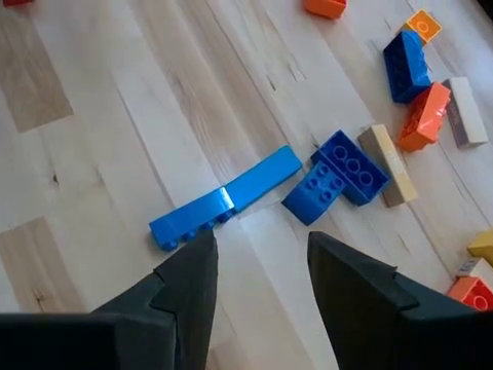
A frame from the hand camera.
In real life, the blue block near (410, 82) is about 6.9cm long.
